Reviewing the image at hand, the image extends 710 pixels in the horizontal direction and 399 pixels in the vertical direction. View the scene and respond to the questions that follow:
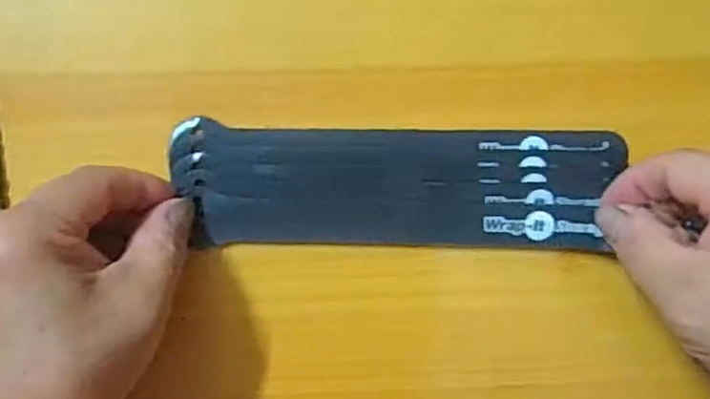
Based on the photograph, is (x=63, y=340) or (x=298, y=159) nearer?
(x=63, y=340)

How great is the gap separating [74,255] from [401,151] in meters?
0.141

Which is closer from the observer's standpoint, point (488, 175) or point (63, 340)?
point (63, 340)

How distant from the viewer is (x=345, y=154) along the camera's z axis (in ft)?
0.988

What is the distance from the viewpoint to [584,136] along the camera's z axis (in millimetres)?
301

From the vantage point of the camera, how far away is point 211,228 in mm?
290

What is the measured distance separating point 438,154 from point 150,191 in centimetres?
12.3

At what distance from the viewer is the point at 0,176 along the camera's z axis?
288 mm

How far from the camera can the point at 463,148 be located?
0.974ft

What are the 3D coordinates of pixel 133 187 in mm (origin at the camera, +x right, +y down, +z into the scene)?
(-86, -5, 264)

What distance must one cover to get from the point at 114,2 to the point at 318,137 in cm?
10.8

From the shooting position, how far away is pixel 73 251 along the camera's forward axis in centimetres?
23.2

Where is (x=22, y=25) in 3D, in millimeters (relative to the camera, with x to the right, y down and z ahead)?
(-144, -75, 293)

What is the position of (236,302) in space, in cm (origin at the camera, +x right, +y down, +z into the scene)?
(-5.2, 4.5, 29.7)

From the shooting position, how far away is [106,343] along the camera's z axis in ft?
0.748

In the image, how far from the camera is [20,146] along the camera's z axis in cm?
29.2

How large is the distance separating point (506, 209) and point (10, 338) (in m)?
0.196

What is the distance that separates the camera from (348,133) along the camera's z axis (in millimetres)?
301

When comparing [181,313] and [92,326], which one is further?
[181,313]

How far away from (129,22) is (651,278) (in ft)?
0.797

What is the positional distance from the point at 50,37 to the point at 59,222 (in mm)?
106
